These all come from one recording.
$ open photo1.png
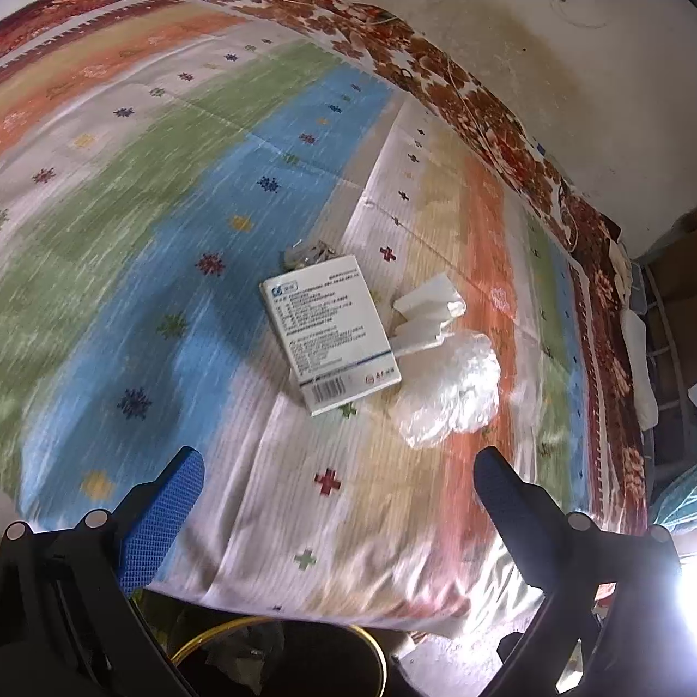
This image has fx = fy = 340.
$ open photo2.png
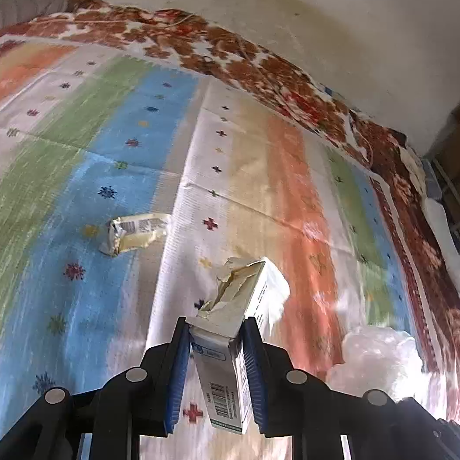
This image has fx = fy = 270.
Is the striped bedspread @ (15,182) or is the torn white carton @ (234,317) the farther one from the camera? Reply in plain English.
The farther one is the striped bedspread.
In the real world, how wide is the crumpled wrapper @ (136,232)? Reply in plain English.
About 3.7 cm across.
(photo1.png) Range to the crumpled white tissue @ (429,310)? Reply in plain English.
Around 27.9 cm.
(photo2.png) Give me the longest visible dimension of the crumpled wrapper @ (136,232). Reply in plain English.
Looks like 6.6 cm.
